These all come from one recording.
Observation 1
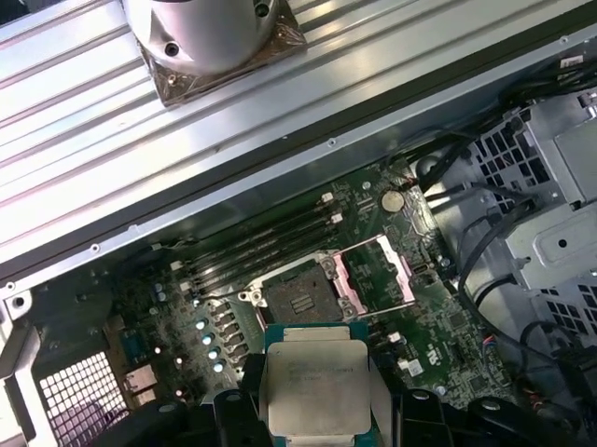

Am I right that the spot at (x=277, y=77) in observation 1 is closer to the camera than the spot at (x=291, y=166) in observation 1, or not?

No.

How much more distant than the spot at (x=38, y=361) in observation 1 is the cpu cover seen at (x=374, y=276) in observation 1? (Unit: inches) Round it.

5 inches.

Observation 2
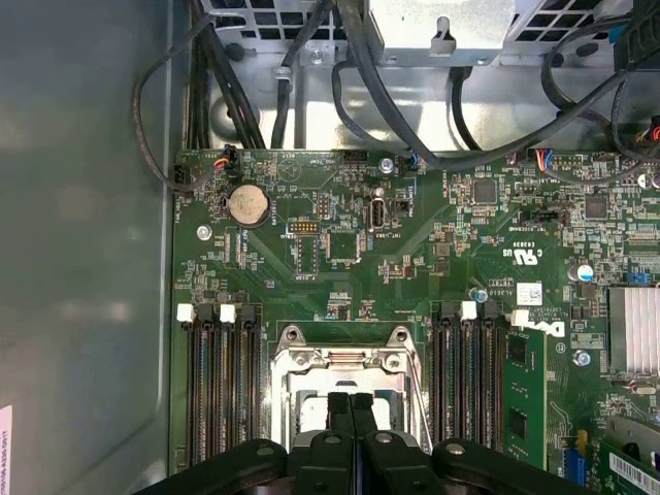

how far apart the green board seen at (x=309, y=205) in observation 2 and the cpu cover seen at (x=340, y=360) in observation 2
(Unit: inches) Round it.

3 inches.

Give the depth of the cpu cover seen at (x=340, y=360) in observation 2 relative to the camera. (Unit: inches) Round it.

8 inches.

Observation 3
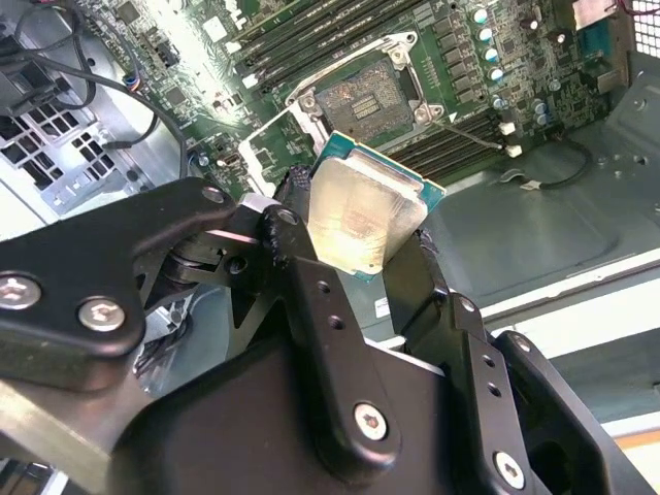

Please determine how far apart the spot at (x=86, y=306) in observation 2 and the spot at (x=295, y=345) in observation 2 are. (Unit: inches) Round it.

4 inches.

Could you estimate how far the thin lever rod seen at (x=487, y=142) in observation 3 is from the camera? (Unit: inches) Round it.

12 inches.

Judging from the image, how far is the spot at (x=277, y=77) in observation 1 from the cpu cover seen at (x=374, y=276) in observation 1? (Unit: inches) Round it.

9 inches.

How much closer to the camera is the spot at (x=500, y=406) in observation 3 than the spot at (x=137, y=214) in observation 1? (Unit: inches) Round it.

5 inches.

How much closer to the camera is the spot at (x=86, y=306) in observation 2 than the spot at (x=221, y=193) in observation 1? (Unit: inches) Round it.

2 inches.

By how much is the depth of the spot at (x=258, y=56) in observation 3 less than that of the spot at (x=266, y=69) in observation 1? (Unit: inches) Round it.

4 inches.

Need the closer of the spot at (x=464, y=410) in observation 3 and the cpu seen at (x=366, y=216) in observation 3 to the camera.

The spot at (x=464, y=410) in observation 3.

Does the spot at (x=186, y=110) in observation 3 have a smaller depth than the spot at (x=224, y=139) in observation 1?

Yes.

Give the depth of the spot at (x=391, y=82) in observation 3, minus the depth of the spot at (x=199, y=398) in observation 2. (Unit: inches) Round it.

3 inches.

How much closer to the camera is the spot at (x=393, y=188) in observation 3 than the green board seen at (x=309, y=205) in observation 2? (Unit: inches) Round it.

3 inches.

